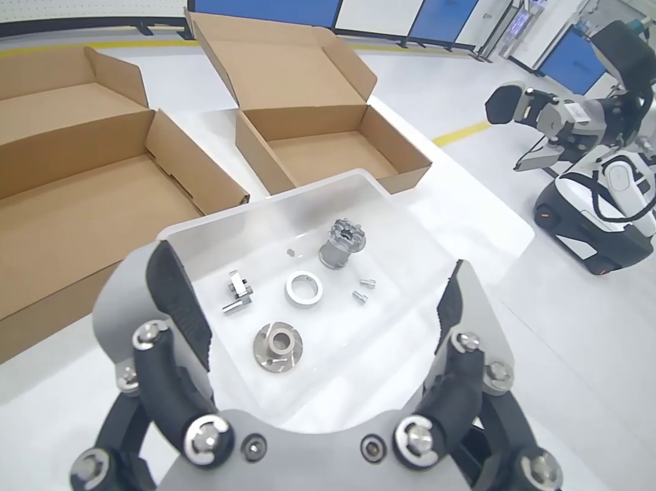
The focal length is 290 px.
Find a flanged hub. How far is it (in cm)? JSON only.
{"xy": [278, 345], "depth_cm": 33.1}
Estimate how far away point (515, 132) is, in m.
2.953
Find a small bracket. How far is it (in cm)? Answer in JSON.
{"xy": [237, 292], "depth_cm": 34.0}
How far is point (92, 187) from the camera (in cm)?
38.9
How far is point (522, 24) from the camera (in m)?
4.222
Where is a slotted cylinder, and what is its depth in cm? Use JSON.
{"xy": [341, 241], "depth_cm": 38.9}
